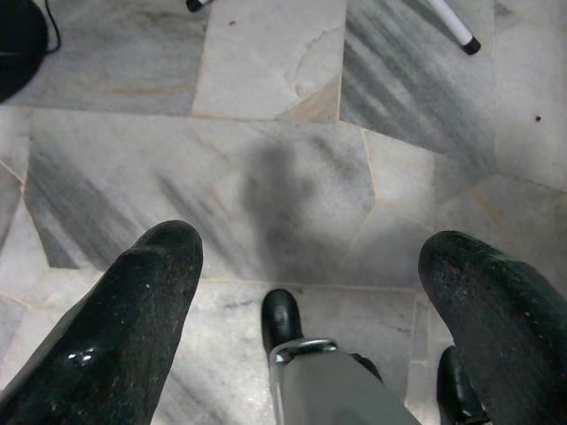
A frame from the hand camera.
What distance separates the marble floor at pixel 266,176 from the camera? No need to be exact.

About 69 cm.

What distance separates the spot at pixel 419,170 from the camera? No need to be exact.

About 70 cm.

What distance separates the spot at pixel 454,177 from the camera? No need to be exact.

About 70 cm.

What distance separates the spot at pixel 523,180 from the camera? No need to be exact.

About 71 cm.

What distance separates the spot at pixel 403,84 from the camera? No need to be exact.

About 74 cm.

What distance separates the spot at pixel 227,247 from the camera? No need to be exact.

About 66 cm.

